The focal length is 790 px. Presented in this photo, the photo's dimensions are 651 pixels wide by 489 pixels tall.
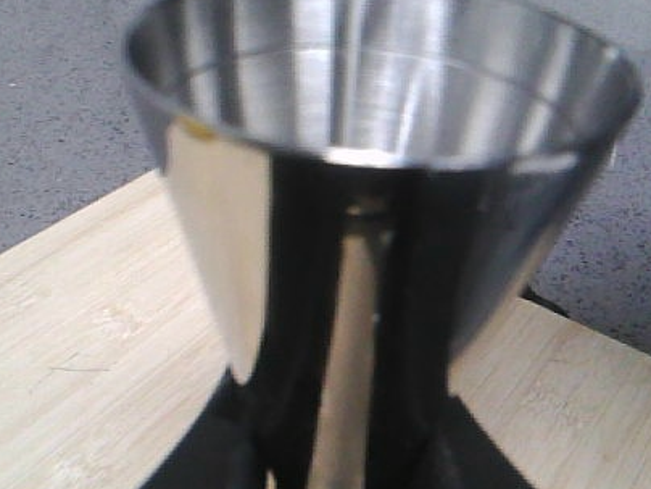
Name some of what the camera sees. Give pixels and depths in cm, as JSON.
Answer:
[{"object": "steel jigger", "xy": [376, 238], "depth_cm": 6.2}]

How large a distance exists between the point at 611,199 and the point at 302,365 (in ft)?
1.12

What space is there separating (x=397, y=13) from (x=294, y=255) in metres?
0.05

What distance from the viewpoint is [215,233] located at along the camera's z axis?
69 mm

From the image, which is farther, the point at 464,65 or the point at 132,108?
the point at 132,108

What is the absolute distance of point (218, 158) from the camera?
6.2 centimetres

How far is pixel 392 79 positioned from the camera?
0.348ft

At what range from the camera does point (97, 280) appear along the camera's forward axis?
30.7 centimetres

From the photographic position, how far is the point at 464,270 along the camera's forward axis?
0.07 metres

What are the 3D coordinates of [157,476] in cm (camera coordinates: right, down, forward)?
(-1.6, 2.2, 7.8)

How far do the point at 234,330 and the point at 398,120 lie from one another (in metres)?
0.04

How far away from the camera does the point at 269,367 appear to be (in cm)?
7.7

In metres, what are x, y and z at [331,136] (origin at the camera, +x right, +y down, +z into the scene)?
(0.001, -0.015, 0.106)

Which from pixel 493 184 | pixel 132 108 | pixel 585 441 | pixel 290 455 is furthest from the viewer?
pixel 132 108

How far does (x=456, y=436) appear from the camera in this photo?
0.09 m

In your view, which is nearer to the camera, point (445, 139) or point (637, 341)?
point (445, 139)

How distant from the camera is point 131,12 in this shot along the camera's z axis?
0.57 m

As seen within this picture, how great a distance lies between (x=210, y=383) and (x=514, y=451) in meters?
0.10
